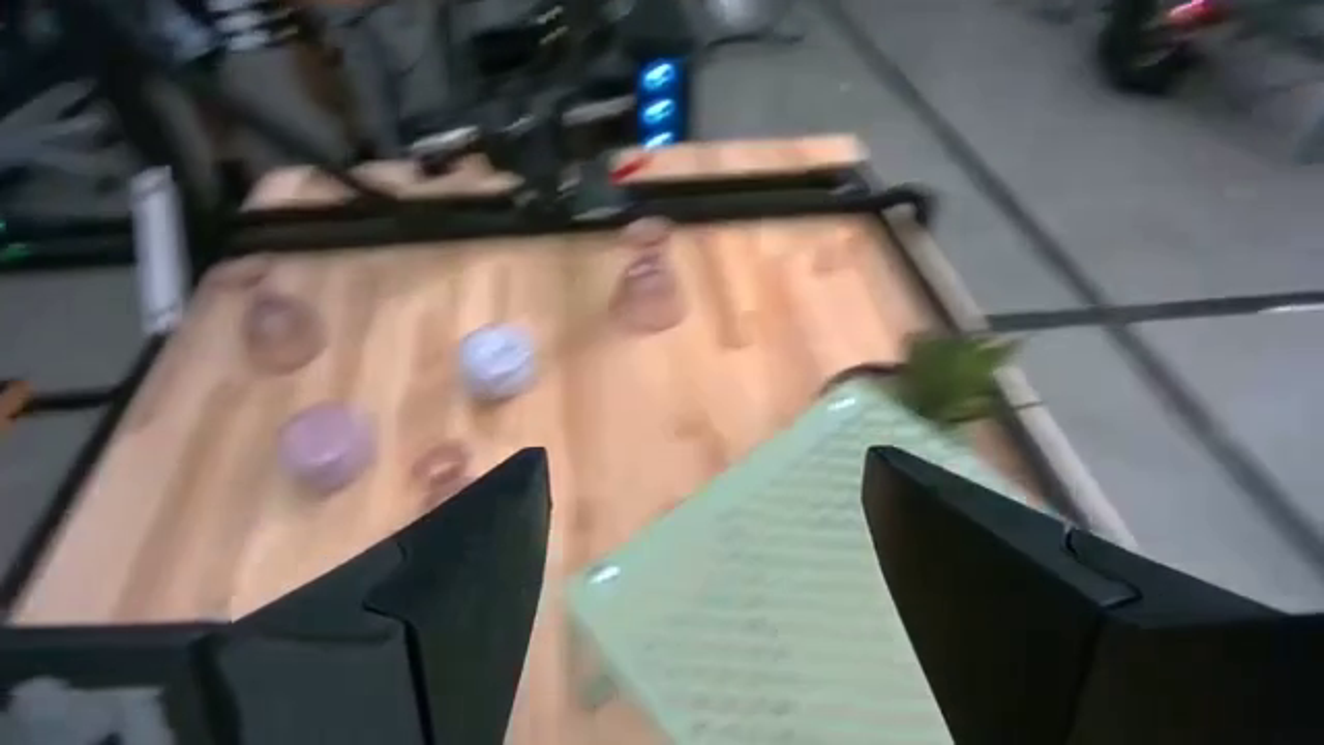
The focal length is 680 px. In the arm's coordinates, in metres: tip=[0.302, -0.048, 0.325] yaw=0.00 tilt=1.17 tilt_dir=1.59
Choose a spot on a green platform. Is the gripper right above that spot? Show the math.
Green platform: pixel (737, 621)
Where the gripper would land: below the picture
Offset right in the picture ≈ 0.015 m
Offset up in the picture ≈ 0.074 m
Picture right, in the arm's axes = (cos(yaw), sin(yaw)) = (cos(0.00), sin(0.00)) = (1.000, 0.000)
Picture up, in the arm's axes = (-sin(yaw), cos(yaw)) = (0.000, 1.000)
Move = offset right · picture right + offset up · picture up = 0.015 · (1.000, 0.000) + 0.074 · (0.000, 1.000) = (0.015, 0.074) m
Goal = tip + move = (0.302, -0.048) + (0.015, 0.074) = (0.317, 0.026) m
Distance to move = √(0.015² + 0.074²) = 0.076 m
Lined up (within 0.02 m)? 0.076 ≥ 0.02, so no
